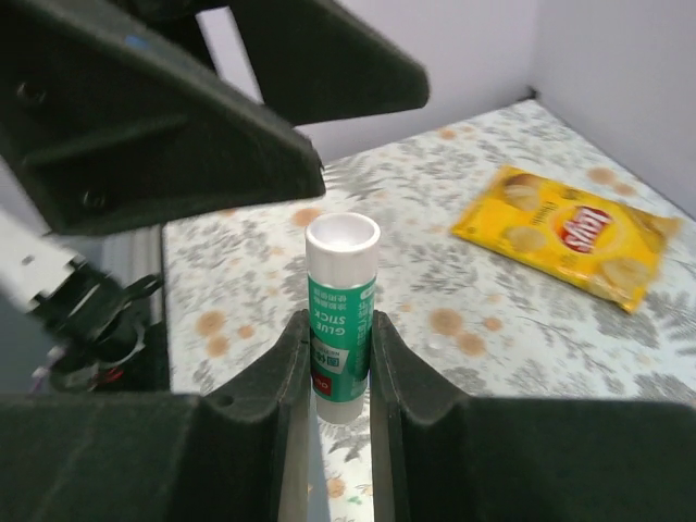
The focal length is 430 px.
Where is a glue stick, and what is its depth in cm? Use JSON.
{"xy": [342, 239], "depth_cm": 11.0}
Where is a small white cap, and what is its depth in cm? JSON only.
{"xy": [346, 408], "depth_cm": 13.3}
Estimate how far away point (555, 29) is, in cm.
71.8
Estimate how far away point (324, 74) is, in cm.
15.8
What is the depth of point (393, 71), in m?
0.146
